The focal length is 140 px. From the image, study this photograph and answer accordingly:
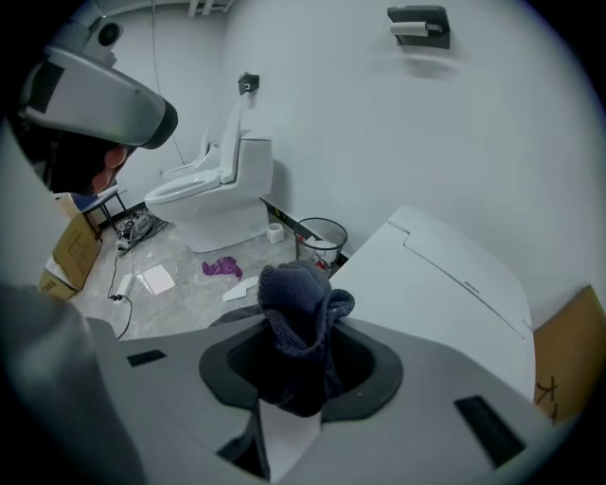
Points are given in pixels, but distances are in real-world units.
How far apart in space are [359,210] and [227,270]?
0.725 metres

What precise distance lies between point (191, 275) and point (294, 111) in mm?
1066

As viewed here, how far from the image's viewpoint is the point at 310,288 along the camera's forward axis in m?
0.091

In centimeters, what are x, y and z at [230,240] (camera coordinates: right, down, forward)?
(-48.1, -2.6, 86.9)

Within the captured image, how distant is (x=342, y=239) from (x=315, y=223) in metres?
0.166

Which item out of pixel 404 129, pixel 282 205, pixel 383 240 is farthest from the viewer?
pixel 282 205

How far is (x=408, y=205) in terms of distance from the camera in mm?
422

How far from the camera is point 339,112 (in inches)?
17.76

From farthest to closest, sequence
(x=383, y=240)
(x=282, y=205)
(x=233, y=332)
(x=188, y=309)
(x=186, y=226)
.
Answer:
(x=282, y=205)
(x=186, y=226)
(x=188, y=309)
(x=383, y=240)
(x=233, y=332)

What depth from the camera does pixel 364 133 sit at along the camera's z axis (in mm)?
429

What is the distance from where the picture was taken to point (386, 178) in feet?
1.464

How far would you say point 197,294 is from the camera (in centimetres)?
60.0

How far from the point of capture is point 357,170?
519 millimetres

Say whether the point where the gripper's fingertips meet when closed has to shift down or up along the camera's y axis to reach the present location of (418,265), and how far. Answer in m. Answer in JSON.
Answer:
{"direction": "up", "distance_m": 0.023}

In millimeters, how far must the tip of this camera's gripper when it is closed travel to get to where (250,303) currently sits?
590

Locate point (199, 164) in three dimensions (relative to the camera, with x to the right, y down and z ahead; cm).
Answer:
(-92.6, -70.2, 99.5)

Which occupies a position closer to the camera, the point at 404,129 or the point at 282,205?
the point at 404,129

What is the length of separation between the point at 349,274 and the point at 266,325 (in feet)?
0.357

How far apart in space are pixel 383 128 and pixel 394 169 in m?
0.147

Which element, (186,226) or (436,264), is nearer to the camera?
(436,264)

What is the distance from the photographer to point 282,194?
98.6 cm

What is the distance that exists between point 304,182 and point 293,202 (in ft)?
0.611

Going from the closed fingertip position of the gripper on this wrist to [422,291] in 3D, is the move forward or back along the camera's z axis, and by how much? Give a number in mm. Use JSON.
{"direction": "forward", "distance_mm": 33}

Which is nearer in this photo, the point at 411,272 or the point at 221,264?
the point at 411,272

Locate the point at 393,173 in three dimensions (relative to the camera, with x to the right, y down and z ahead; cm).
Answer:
(30.7, -24.4, 42.0)

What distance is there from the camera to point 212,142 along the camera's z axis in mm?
1039

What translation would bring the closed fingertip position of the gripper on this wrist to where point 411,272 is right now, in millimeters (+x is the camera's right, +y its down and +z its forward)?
(146, -16, 53)
